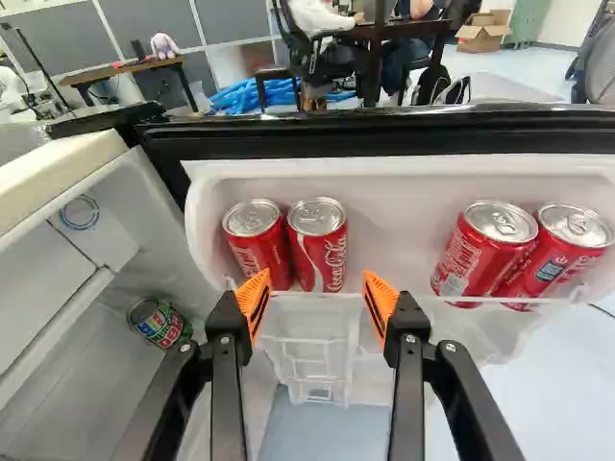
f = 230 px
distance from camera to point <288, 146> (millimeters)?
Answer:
198 millimeters.
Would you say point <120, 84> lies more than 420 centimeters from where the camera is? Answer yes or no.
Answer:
No.
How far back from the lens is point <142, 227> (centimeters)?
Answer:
29.0 centimeters.
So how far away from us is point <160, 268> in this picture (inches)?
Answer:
14.0 inches.
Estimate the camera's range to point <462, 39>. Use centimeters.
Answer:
471.0 centimeters.
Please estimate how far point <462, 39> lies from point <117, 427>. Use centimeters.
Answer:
713.8 centimeters.
